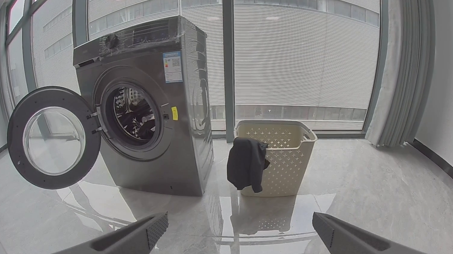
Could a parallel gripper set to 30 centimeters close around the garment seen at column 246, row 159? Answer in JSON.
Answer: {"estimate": true}
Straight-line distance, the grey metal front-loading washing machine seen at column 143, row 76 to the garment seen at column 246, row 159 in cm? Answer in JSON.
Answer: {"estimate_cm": 52}
